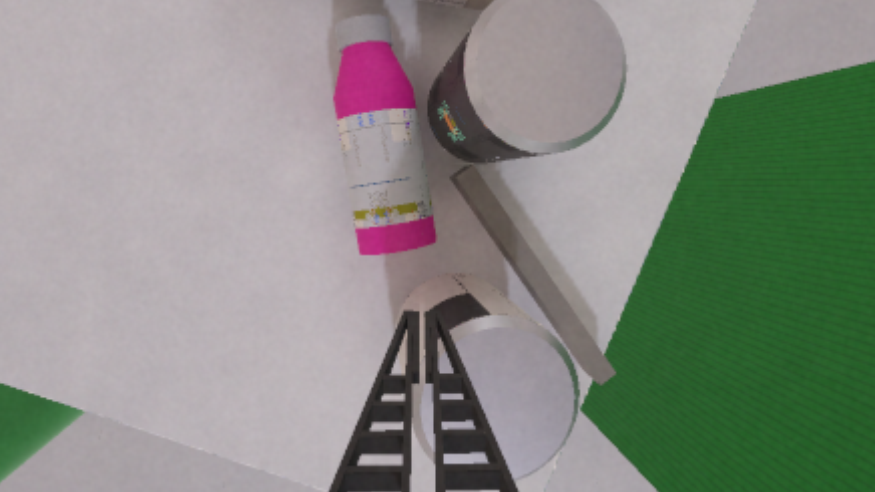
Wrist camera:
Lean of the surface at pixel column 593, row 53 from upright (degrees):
90 degrees
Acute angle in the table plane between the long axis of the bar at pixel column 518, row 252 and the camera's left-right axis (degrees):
55 degrees
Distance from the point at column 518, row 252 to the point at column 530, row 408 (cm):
10.4 cm
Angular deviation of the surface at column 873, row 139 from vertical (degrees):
0 degrees
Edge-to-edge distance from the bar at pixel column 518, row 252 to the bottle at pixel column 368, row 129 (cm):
1.6 cm
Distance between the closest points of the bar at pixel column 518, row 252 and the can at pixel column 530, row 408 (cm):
1.6 cm
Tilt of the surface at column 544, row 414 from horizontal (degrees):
0 degrees
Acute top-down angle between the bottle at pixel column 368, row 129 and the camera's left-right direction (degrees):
81 degrees
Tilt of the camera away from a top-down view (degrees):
11 degrees
